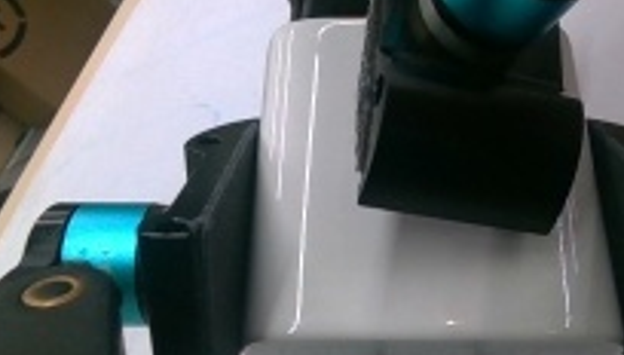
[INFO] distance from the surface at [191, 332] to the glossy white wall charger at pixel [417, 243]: 3 cm
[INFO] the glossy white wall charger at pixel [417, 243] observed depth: 8 cm
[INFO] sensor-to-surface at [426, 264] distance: 8 cm
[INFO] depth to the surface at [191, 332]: 7 cm
